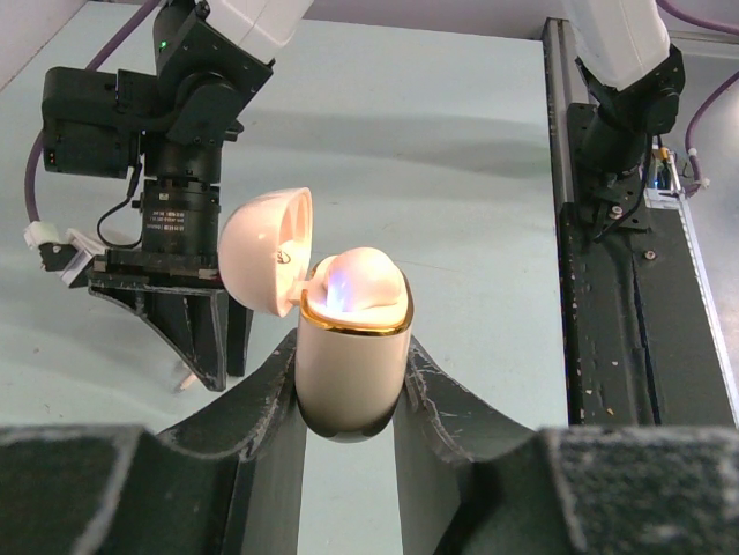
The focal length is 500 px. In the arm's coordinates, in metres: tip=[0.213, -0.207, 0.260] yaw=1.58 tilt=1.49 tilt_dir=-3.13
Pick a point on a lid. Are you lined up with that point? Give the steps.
Lid: at (265, 236)
Going straight down, the gripper lands at: (366, 510)
Offset right in the picture ≈ -0.013 m
Offset up in the picture ≈ -0.012 m (measured parallel to the ground, though from here the point appears above the landing spot)
Picture right, in the arm's axes = (cos(yaw), sin(yaw)) = (cos(1.58), sin(1.58)) = (-0.009, 1.000)
Picture up, in the arm's axes = (-sin(yaw), cos(yaw)) = (-1.000, -0.009)
Move = offset right × picture right + offset up × picture up = -0.013 × (-0.009, 1.000) + (-0.012) × (-1.000, -0.009) = (0.012, -0.013) m
Target = tip + move = (0.213, -0.207) + (0.012, -0.013) = (0.225, -0.220) m
Distance to move = √(0.012² + (-0.013)²) = 0.018 m
Lined up (within 0.02 m)? 0.018 < 0.02, so yes
